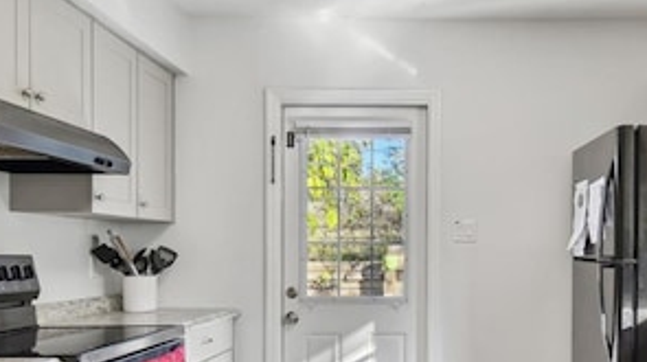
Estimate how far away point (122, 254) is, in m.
3.26
